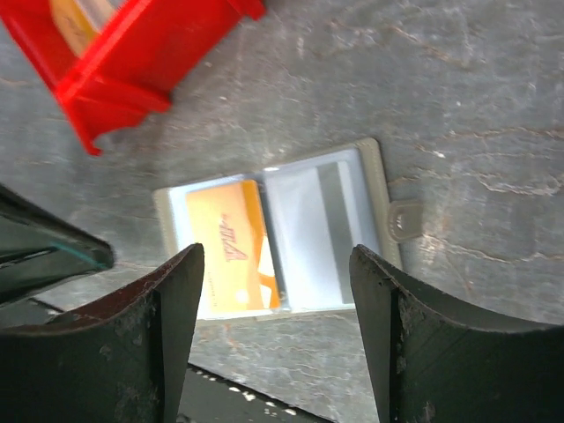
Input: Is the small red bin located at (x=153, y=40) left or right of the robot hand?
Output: left
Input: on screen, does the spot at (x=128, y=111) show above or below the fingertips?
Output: above
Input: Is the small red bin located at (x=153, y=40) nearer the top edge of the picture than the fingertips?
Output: yes
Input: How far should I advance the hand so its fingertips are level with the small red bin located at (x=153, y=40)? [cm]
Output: 11
